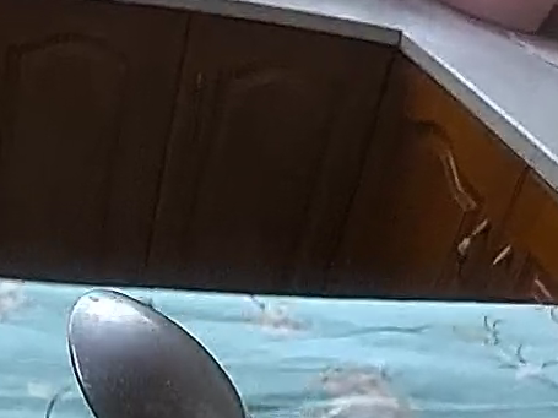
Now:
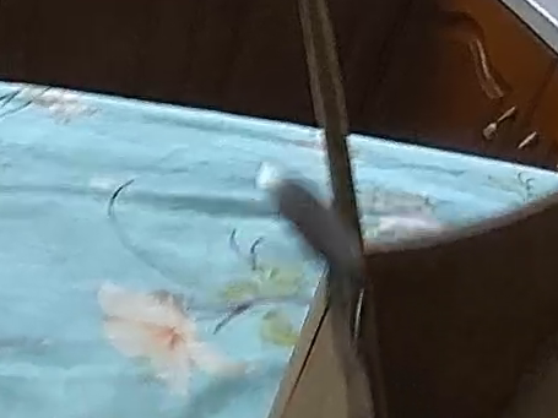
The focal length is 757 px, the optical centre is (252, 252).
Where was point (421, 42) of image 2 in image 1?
[391, 152]
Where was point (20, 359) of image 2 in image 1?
out of view
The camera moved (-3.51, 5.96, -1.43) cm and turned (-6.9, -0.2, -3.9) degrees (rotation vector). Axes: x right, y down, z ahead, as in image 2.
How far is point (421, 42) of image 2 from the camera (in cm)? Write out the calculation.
Same point in image 1: (391, 152)
Lens distortion: too large to triangulate
Depth by eye ≈ 125.7 cm
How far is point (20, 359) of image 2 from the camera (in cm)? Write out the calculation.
Same point in image 1: out of view, so can't triangulate
Depth by eye ≈ 31.6 cm
